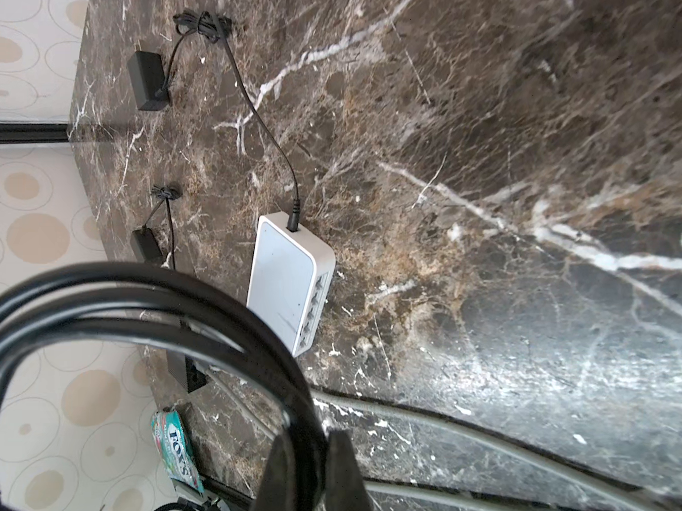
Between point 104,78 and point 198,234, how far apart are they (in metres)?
0.307

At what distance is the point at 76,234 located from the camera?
2.320ft

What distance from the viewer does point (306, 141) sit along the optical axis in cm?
25.0

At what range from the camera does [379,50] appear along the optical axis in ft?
0.652

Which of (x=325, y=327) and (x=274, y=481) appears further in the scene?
(x=325, y=327)

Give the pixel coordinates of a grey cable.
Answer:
(512,451)

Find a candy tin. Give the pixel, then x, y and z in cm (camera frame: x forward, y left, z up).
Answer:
(176,449), at (57.5, 29.1, -32.0)

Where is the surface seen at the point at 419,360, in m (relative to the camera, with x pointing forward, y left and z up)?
(0.229, -0.050, -0.065)

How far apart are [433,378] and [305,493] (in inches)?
6.20

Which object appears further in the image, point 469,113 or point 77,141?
point 77,141

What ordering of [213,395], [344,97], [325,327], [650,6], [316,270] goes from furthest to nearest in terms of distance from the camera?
[213,395] → [325,327] → [316,270] → [344,97] → [650,6]

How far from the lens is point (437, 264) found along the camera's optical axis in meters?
0.206

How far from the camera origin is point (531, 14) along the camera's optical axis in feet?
0.499

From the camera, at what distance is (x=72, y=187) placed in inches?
28.40

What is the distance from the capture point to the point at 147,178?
458 millimetres

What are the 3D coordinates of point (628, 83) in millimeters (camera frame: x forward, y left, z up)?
(139, -108, 61)

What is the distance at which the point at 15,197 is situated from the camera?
25.81 inches

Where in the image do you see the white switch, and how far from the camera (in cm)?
[291, 282], 26.1 cm

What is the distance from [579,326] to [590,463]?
2.63 inches

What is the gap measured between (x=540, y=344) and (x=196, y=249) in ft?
1.188

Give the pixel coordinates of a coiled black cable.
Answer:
(121, 313)
